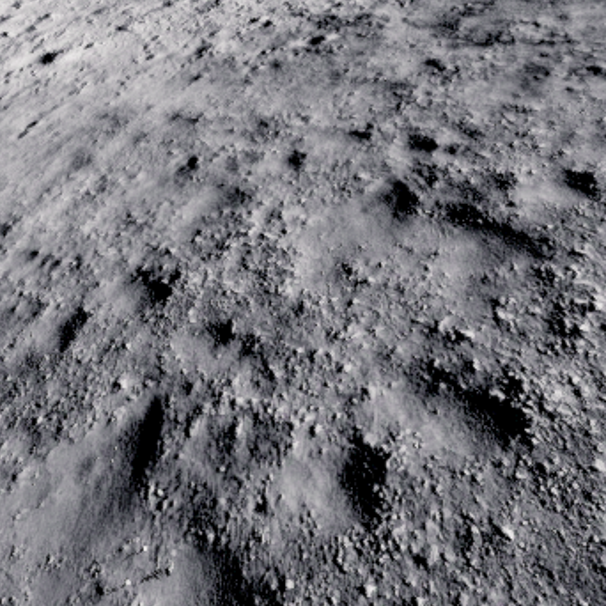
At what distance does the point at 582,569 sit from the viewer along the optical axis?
3076 millimetres

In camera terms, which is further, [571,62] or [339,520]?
[571,62]

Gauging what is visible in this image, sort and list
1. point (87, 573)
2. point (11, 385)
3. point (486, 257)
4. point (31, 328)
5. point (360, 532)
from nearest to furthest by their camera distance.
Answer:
point (360, 532)
point (87, 573)
point (486, 257)
point (11, 385)
point (31, 328)

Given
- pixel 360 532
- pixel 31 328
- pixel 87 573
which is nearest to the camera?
pixel 360 532

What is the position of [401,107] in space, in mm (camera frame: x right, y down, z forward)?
(1611, -3174, 9267)

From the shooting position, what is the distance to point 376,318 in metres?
5.23

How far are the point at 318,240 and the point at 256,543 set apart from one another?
370 cm

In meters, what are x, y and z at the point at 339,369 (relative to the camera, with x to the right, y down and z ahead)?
(0.32, 0.57, 4.85)

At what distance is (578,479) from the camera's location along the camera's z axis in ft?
11.4

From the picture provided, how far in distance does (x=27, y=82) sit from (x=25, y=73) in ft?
3.09

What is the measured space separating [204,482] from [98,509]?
883 millimetres

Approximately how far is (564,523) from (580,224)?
321 cm

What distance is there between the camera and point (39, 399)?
5.68 m

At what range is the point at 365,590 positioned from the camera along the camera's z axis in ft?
11.0

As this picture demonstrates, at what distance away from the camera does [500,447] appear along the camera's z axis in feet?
12.5

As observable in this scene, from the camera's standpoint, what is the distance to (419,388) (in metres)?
4.41

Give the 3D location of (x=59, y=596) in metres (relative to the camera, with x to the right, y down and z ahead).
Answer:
(-1.69, 2.05, 3.93)

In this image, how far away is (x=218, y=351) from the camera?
5.47m

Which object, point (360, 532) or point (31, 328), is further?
point (31, 328)

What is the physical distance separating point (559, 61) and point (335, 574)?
881cm

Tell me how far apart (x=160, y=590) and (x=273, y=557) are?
798mm

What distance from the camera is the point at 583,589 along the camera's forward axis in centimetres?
300
